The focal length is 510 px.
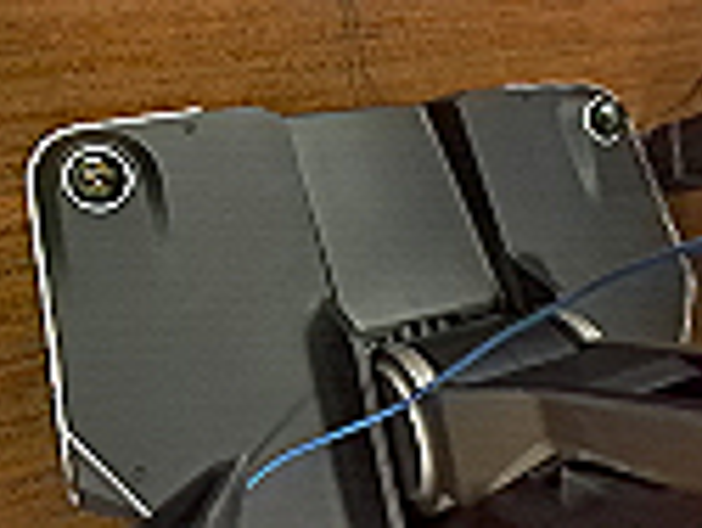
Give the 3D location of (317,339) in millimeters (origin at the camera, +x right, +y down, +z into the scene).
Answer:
(-29, 64, 427)

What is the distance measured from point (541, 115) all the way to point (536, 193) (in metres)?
0.099

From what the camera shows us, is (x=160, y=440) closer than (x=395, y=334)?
Yes

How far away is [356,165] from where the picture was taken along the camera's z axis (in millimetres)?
533

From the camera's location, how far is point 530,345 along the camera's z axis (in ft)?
1.250

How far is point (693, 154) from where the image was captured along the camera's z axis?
843 millimetres

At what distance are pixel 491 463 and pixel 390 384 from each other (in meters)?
0.083

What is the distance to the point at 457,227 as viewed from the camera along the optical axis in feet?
1.782

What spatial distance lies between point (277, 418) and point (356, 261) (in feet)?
0.547

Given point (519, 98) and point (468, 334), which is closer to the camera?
point (468, 334)

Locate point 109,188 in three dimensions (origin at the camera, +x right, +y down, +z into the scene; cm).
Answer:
(-19.6, -6.2, 40.1)

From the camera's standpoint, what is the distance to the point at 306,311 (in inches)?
17.00

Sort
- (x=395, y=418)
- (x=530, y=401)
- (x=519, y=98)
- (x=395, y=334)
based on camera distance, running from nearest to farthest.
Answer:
1. (x=530, y=401)
2. (x=395, y=418)
3. (x=395, y=334)
4. (x=519, y=98)

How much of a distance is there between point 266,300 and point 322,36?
1.489 feet

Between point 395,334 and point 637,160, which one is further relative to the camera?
point 637,160

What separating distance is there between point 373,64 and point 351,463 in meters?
0.514

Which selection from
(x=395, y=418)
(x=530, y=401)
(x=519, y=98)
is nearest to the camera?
(x=530, y=401)

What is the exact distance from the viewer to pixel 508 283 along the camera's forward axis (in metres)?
0.527

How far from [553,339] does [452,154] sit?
248 mm

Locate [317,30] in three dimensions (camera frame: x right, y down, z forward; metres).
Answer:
(-0.048, -0.330, 0.719)

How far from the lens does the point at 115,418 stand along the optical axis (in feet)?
1.232

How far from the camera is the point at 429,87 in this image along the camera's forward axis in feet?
2.251

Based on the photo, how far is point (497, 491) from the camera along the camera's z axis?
32.1 cm
